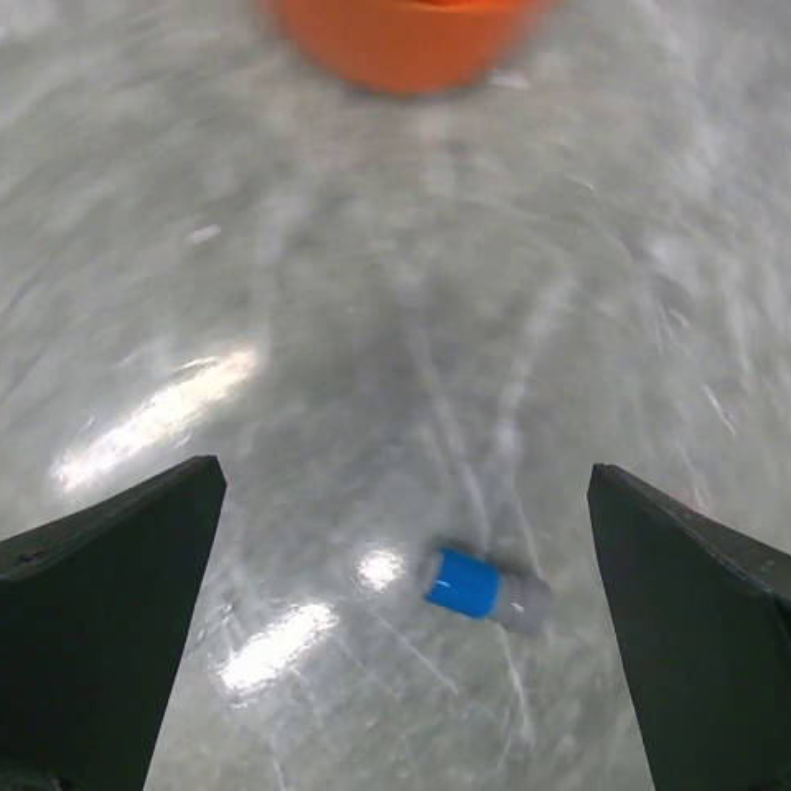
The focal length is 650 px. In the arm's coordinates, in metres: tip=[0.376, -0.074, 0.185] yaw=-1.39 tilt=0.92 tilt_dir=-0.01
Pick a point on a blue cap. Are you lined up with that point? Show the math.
Blue cap: at (467, 584)
Going straight down, the gripper lands at: (334, 440)
Offset right in the image: about 0.062 m
Offset up in the image: about -0.067 m
Image right, in the arm's axes = (cos(yaw), sin(yaw)) = (cos(-1.39), sin(-1.39)) = (0.180, -0.984)
Image up, in the arm's axes = (-sin(yaw), cos(yaw)) = (0.984, 0.180)
Move = offset right * image right + offset up * image up = 0.062 * (0.180, -0.984) + (-0.067) * (0.984, 0.180) = (-0.055, -0.073) m
Target = tip + move = (0.376, -0.074) + (-0.055, -0.073) = (0.321, -0.147) m
Distance to move = sqrt((-0.055)^2 + (-0.073)^2) = 0.091 m
Lined up (within 0.02 m)? 0.091 >= 0.02, so no
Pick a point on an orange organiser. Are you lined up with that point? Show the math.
Orange organiser: at (386, 45)
Going straight down, the gripper lands at: (334, 440)
Offset right in the image: about 0.012 m
Offset up in the image: about 0.162 m
Image right, in the arm's axes = (cos(yaw), sin(yaw)) = (cos(-1.39), sin(-1.39)) = (0.180, -0.984)
Image up, in the arm's axes = (-sin(yaw), cos(yaw)) = (0.984, 0.180)
Move = offset right * image right + offset up * image up = 0.012 * (0.180, -0.984) + 0.162 * (0.984, 0.180) = (0.162, 0.017) m
Target = tip + move = (0.376, -0.074) + (0.162, 0.017) = (0.538, -0.057) m
Distance to move = sqrt(0.162^2 + 0.017^2) = 0.163 m
Lined up (within 0.02 m)? 0.163 >= 0.02, so no
